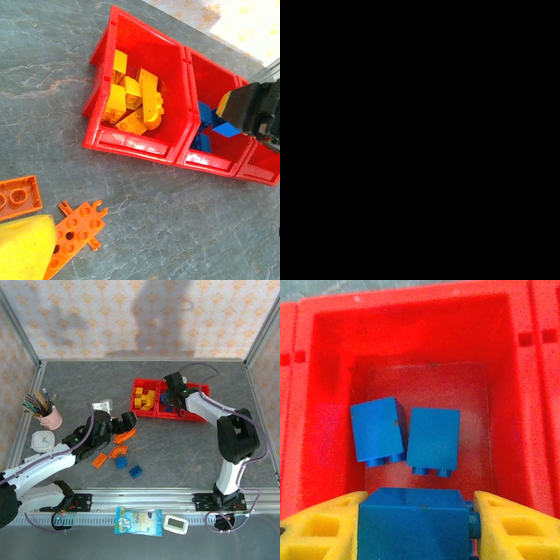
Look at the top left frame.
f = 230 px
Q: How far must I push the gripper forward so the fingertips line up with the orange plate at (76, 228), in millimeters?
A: 90 mm more.
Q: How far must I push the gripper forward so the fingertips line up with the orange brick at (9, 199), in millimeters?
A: 84 mm more.
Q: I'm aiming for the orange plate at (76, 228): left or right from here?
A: Left!
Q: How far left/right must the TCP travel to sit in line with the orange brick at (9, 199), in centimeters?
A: For the orange brick at (9, 199): 13.7 cm to the left.
